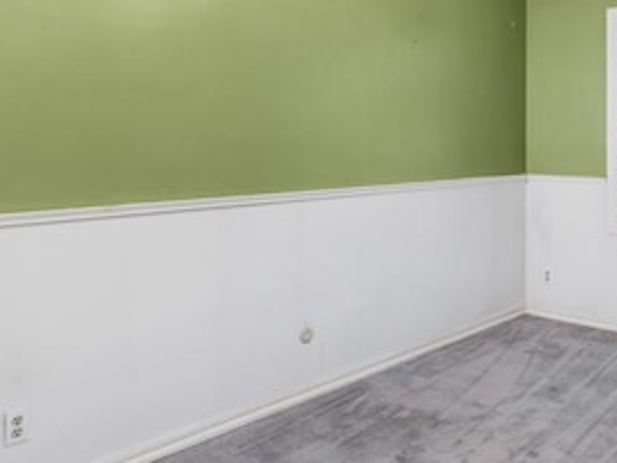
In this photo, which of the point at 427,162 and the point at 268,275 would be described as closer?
the point at 268,275

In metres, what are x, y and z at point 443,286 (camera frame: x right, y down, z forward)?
(0.90, 0.36, 4.44)

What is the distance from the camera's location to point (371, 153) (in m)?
3.95

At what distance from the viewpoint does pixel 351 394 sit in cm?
372

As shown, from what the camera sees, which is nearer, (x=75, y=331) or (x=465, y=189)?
(x=75, y=331)

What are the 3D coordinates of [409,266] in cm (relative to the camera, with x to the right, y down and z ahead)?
(65, 21, 422)

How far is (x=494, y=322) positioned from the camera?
189 inches

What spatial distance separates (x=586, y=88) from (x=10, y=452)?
12.8 ft

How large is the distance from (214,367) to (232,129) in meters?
1.11

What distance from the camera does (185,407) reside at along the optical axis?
3294mm

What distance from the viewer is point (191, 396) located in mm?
3312

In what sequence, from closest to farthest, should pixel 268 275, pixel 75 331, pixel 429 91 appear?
pixel 75 331, pixel 268 275, pixel 429 91

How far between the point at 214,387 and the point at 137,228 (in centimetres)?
85

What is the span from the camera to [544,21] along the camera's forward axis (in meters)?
4.71

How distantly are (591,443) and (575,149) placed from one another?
2.40 meters

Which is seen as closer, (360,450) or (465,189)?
(360,450)

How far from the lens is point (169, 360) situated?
10.5ft

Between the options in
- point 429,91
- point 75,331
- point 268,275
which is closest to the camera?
point 75,331

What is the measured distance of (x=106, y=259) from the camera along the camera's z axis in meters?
2.99

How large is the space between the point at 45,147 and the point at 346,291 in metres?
1.75

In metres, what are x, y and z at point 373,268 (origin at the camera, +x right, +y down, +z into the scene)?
(0.40, 0.21, 4.02)

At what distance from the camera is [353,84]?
12.5 ft

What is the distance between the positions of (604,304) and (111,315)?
128 inches
